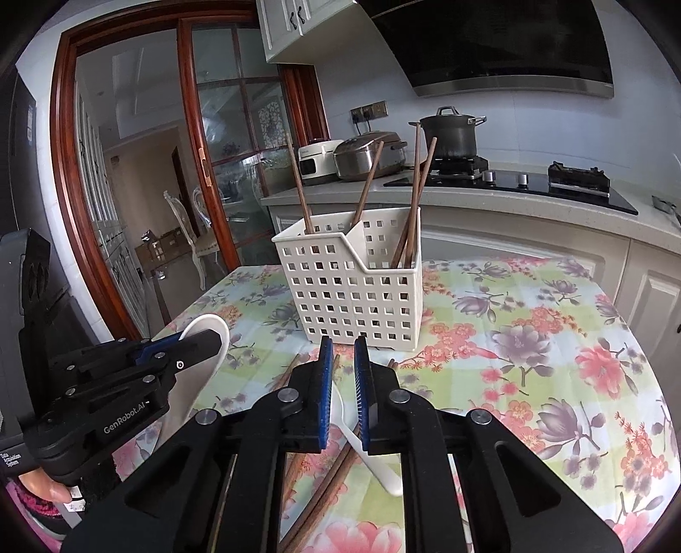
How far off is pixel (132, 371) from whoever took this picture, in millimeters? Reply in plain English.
Pixel (132, 371) is at a depth of 96 mm.
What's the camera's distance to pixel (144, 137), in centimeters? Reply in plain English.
The estimated depth of pixel (144, 137) from the camera is 332.3 cm.
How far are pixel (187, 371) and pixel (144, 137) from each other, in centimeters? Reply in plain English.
The straight-line distance between pixel (187, 371) and pixel (144, 137) is 554.4 cm.
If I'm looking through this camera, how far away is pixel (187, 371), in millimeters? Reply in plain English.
From the viewpoint of this photo, pixel (187, 371) is 148 mm away.
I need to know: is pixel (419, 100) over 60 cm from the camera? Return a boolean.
true
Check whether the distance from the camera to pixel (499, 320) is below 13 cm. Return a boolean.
false
